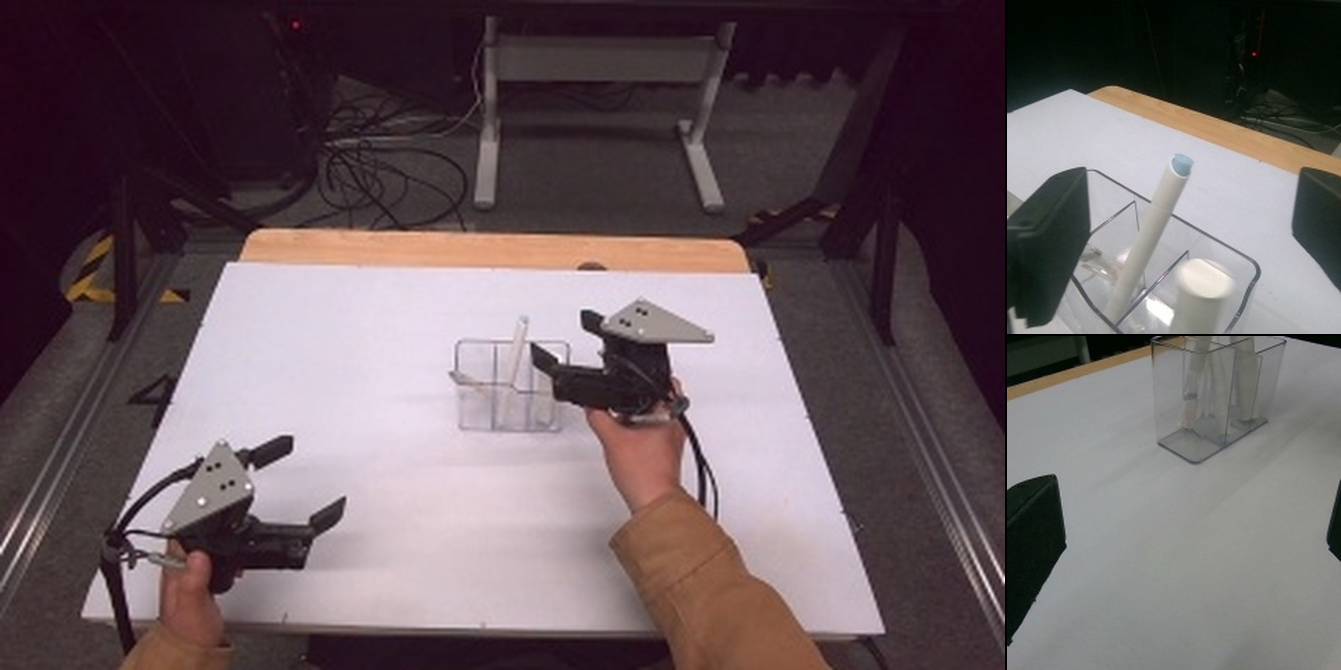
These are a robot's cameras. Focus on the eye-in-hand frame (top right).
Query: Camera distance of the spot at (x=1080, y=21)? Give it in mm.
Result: 1002
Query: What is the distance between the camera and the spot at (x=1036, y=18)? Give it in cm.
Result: 84.1
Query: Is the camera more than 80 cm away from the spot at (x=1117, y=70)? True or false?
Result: true
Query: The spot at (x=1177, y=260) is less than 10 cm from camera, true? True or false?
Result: false
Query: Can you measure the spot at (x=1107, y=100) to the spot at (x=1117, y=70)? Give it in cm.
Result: 73.0
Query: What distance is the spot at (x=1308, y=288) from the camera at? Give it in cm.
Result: 24.6
